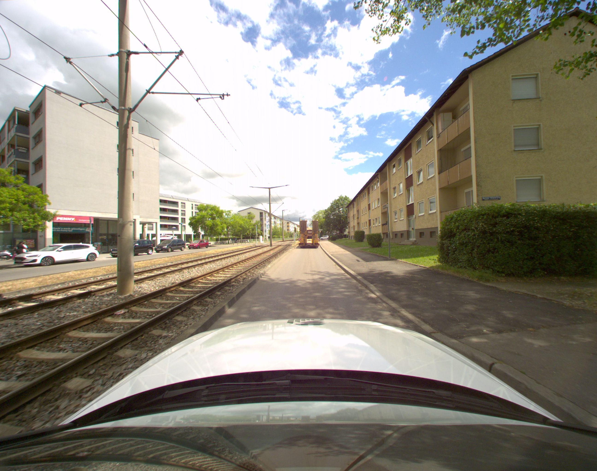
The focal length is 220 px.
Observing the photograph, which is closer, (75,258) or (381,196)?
(75,258)

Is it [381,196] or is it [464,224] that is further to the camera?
[381,196]

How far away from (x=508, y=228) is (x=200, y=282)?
9.73 metres

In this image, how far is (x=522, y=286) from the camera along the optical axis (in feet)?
16.7

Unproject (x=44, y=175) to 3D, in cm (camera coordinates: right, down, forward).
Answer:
(-2560, -576, 2214)

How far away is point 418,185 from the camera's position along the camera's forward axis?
1976 cm

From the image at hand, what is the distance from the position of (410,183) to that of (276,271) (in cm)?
1802

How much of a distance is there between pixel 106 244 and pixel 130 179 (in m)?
30.4

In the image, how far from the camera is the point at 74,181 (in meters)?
23.4

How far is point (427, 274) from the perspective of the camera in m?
7.23

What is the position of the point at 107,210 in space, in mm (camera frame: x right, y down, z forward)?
(-22424, -2731, 25629)

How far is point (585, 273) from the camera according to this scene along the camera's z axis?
5.90 meters

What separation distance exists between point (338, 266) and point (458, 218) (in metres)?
5.40

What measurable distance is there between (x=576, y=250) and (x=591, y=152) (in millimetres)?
11211

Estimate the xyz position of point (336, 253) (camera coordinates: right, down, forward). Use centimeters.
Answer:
(252, 145, 1670)

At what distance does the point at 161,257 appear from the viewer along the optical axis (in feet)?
57.3

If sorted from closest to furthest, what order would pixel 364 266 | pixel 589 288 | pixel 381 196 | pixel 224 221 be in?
1. pixel 589 288
2. pixel 364 266
3. pixel 381 196
4. pixel 224 221

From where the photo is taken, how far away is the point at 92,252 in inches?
708

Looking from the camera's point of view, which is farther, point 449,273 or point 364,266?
point 364,266

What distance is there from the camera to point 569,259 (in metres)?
5.81

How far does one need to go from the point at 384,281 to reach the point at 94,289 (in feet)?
31.8

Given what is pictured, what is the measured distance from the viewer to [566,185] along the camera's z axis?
11857 mm

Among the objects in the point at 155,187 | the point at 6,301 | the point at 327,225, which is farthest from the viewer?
the point at 327,225
